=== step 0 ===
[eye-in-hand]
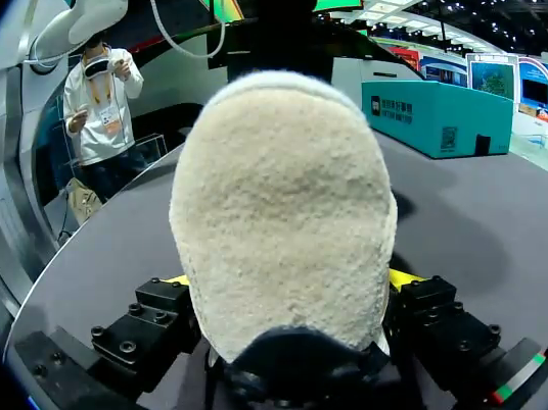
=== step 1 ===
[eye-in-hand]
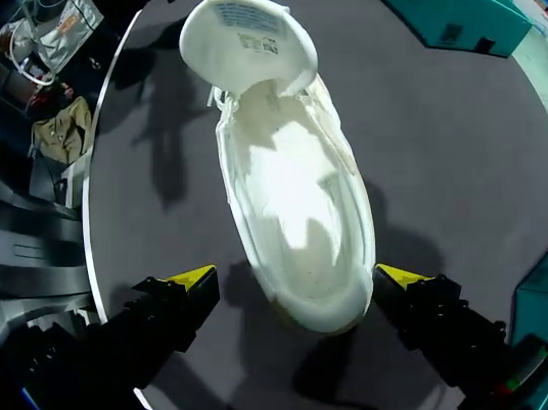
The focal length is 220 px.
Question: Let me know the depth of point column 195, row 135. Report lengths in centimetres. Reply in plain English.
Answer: Somewhere near 24.7 cm.

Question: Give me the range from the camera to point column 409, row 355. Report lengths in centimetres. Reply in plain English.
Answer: Roughly 16.3 cm.

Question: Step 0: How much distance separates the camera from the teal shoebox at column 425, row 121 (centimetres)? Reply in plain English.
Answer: It's roughly 29.9 cm from the lens.

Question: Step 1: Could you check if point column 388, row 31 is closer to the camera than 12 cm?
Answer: no

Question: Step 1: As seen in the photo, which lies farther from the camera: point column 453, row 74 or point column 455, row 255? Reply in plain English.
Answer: point column 453, row 74

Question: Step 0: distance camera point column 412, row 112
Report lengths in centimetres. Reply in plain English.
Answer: I'd estimate 33.3 cm.

